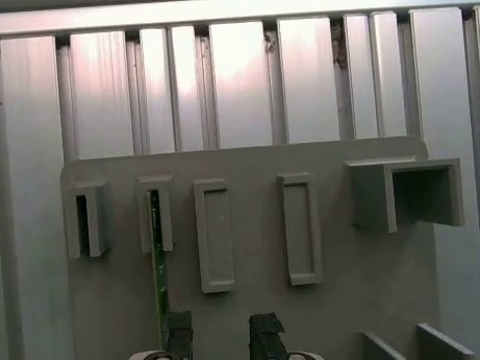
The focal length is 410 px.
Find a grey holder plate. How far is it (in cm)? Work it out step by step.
Position in the image: (355, 280)
Edges: (72, 295), (434, 268)
Size in pixels = sqrt((434 - 72)^2 + (295 - 268)^2) = 363 px
True size: about 20.4 cm
Distance from the camera = focal length * true size / size in pixels = 410 * 20.4 / 363 = 23.0 cm
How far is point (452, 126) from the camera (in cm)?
24.1
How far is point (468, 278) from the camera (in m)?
0.240
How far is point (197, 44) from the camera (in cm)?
24.2
